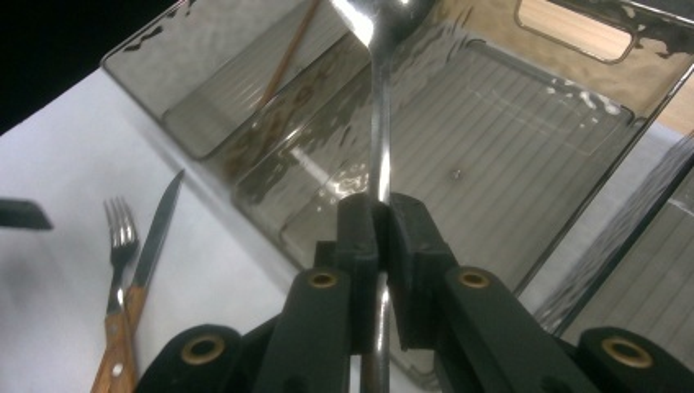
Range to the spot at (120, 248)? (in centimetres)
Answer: around 29.3 cm
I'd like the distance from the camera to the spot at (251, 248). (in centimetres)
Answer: around 27.8 cm
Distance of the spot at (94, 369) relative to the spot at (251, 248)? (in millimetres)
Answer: around 141 mm
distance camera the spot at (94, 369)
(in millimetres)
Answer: around 257 mm
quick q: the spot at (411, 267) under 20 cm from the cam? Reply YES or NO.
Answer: YES
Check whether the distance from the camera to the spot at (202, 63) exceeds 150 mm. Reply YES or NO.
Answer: YES
